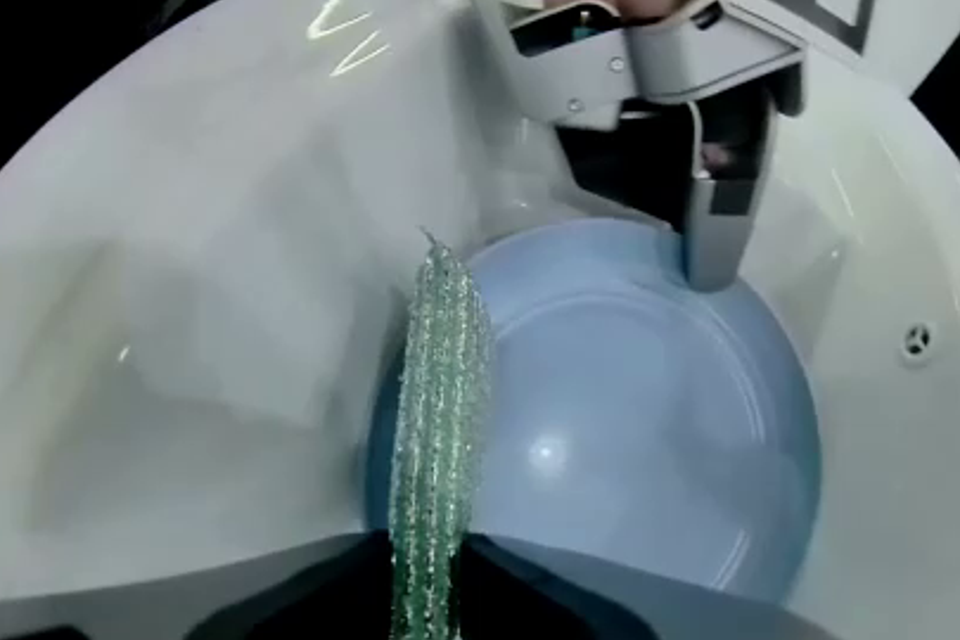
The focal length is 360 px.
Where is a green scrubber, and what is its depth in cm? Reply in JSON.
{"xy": [437, 458], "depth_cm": 9.9}
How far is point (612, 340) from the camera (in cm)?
19.3
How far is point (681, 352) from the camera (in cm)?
18.8
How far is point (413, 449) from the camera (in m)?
0.10
